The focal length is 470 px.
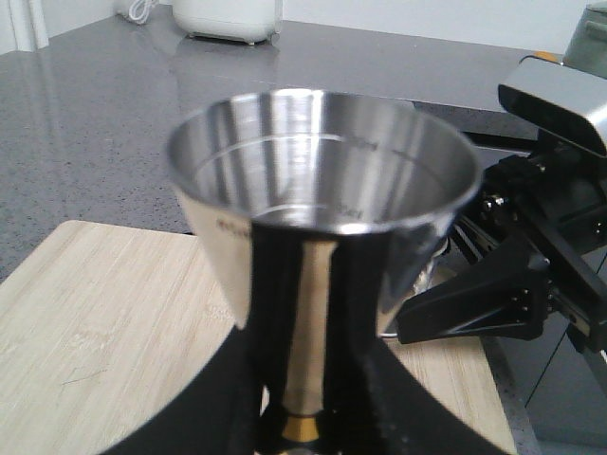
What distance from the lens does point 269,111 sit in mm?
93

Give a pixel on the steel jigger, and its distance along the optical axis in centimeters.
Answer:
(322,191), 10.1 centimeters

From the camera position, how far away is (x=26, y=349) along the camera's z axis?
0.23m

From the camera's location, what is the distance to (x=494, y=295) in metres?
0.23

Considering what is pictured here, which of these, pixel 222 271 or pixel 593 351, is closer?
pixel 222 271

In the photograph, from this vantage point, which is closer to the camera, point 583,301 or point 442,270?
point 583,301

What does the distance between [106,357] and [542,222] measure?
22.7 cm

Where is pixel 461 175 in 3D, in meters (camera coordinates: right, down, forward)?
(0.026, -0.005, 0.077)

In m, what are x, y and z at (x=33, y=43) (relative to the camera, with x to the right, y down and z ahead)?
(-0.426, -0.261, 0.744)

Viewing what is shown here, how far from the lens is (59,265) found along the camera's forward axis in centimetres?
28.3

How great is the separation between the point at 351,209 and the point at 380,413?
4.4 centimetres

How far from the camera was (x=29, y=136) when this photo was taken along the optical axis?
0.48 m

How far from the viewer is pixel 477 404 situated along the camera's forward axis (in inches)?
9.16

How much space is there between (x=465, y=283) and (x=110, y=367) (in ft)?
0.58

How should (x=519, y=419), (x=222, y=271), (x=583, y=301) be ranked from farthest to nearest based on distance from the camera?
(x=519, y=419) > (x=583, y=301) > (x=222, y=271)

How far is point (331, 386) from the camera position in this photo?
8.2 cm

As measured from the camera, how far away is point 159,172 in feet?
1.45

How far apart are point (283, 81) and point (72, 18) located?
44.2cm
